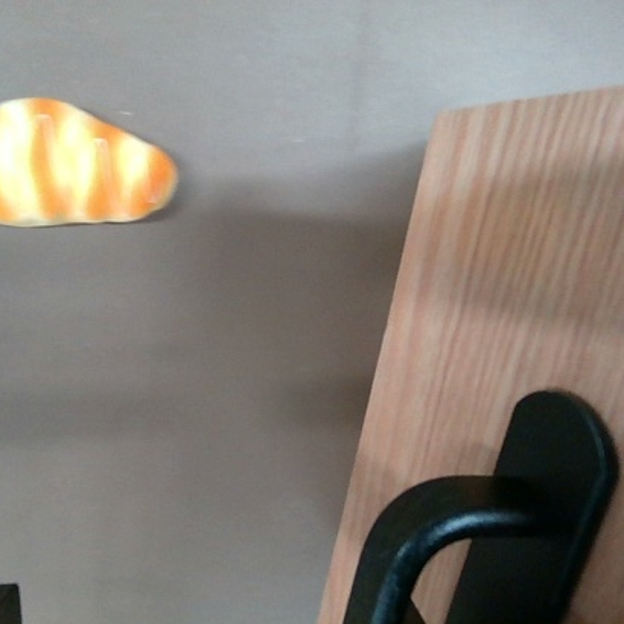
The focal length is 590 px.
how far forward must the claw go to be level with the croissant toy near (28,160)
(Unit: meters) 0.150
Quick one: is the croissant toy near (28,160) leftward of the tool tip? yes
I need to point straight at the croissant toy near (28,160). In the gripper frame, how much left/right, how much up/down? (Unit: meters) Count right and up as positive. -0.088, 0.134
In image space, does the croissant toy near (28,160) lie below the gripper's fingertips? no
